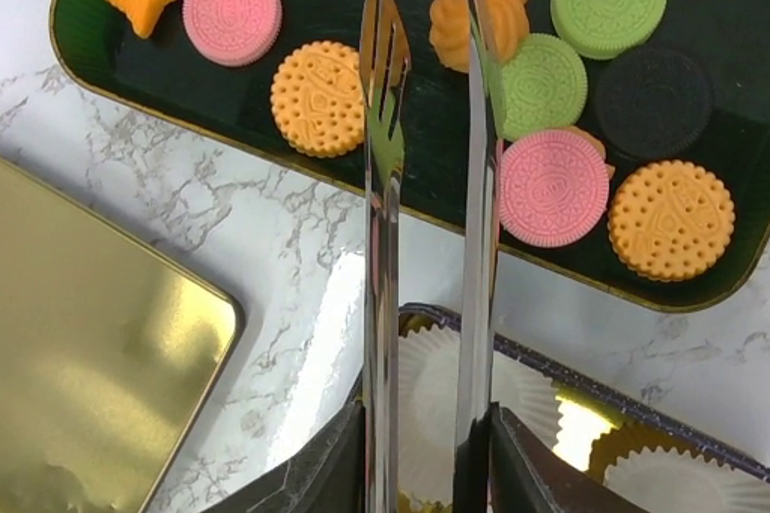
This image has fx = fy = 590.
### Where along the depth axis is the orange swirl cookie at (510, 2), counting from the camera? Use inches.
Looks like 9.1 inches.

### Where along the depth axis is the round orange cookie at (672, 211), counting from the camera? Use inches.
Looks like 9.1 inches.

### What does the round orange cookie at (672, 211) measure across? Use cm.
About 4.7 centimeters, judging by the image.

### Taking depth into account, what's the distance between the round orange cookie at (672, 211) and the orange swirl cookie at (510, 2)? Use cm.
I'd say 10.5 centimeters.

